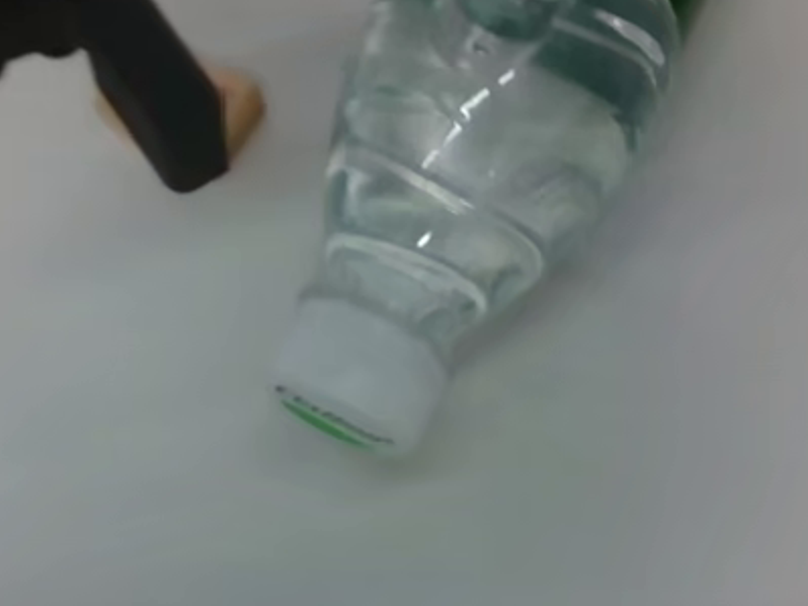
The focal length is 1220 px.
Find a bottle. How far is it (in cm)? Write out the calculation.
Pixel: (507, 78)
Edges: (338, 111), (597, 218)
Apparent size = √((597 − 338)² + (218 − 111)²) = 280 px
True size ≈ 5.5 cm
Depth = focal length × true size ÷ apparent size = 1220 × 5.5 ÷ 280 = 24.0 cm
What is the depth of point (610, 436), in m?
0.25
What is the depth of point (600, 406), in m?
0.25
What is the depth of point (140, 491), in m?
0.26
